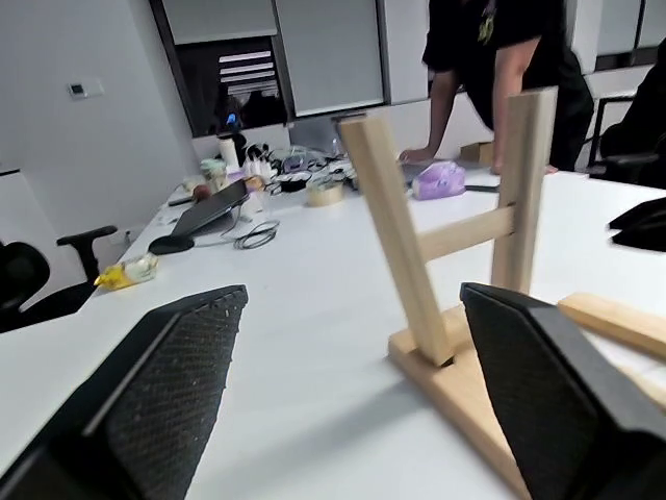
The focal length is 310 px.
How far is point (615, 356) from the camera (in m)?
0.30
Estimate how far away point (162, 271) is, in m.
0.65
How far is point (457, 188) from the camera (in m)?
0.82
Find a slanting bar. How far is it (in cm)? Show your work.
Location: (472, 231)
Edges: (464, 221), (472, 246)
Span in the image = √((472 − 464)² + (246 − 221)²) = 26 px
Physical span ≈ 2.5 cm
Depth = focal length × physical span ÷ span in the image = 310 × 2.5 ÷ 26 = 29.8 cm
